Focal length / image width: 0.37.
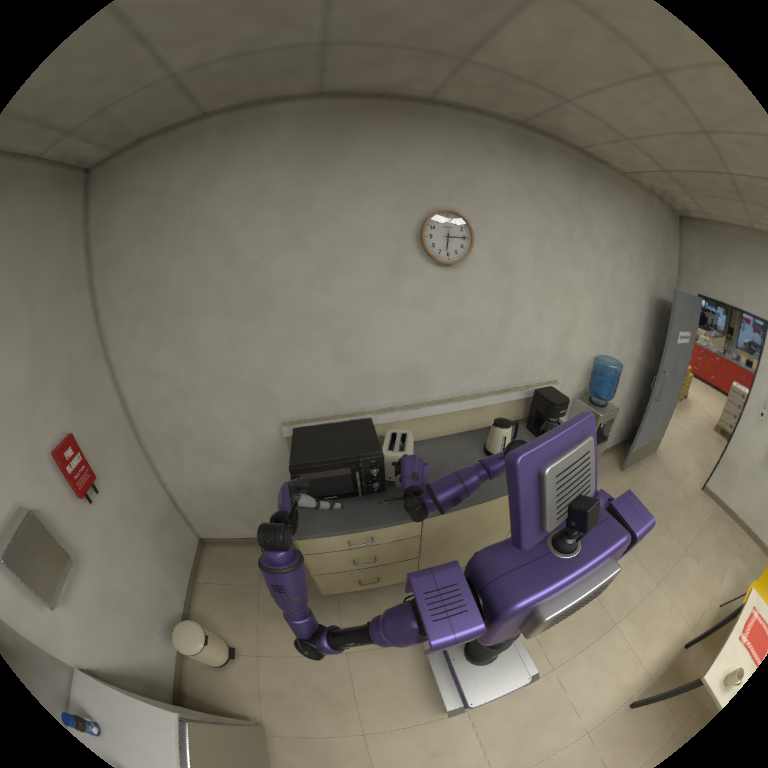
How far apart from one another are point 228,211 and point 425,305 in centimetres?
115.0

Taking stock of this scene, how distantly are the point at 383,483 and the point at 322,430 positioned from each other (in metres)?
0.440

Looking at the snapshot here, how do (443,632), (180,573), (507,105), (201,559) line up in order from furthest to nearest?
(201,559)
(180,573)
(507,105)
(443,632)

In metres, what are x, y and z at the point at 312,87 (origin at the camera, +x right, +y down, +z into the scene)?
(-0.344, -1.426, 0.788)

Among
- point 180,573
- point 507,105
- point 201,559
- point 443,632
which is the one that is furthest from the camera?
point 201,559

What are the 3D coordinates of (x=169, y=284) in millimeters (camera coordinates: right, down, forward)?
(-1122, -521, 1119)

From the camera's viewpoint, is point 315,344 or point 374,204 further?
point 315,344

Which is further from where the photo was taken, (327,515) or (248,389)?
(248,389)

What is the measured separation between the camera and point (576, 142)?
3.615ft

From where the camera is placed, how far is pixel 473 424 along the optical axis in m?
1.886

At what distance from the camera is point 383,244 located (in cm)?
130.2

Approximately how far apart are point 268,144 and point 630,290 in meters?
2.916

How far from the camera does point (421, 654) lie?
1.177m

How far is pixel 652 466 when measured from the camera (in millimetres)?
2261

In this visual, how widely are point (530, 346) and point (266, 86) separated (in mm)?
2173

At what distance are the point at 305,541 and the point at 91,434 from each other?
4.424 feet

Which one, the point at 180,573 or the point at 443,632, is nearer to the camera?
the point at 443,632

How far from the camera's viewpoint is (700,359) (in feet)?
13.005

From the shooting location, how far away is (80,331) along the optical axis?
0.891 meters

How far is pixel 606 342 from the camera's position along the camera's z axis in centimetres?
191.7

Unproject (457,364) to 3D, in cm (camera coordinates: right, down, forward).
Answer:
(44.6, -11.8, 167.6)

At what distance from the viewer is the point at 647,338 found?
2068mm

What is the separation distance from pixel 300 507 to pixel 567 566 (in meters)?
0.819
